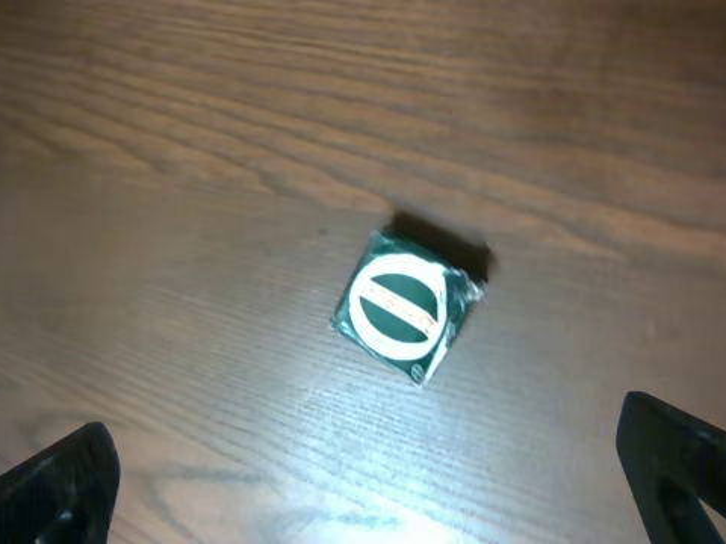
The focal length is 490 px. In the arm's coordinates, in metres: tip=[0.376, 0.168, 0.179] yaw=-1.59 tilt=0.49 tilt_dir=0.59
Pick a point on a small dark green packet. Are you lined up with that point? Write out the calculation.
Small dark green packet: pixel (410, 295)
Where the gripper would land: (444, 331)
Offset right in the picture: about -0.018 m
Offset up in the picture: about 0.018 m
Picture right, in the arm's axes = (cos(yaw), sin(yaw)) = (cos(-1.59), sin(-1.59)) = (-0.019, -1.000)
Picture up, in the arm's axes = (-sin(yaw), cos(yaw)) = (1.000, -0.019)
Move = offset right * picture right + offset up * picture up = -0.018 * (-0.019, -1.000) + 0.018 * (1.000, -0.019) = (0.018, 0.018) m
Goal = tip + move = (0.376, 0.168) + (0.018, 0.018) = (0.394, 0.186) m
Distance to move = sqrt(0.018^2 + 0.018^2) = 0.025 m
Lined up (within 0.02 m)? 0.025 >= 0.02, so no
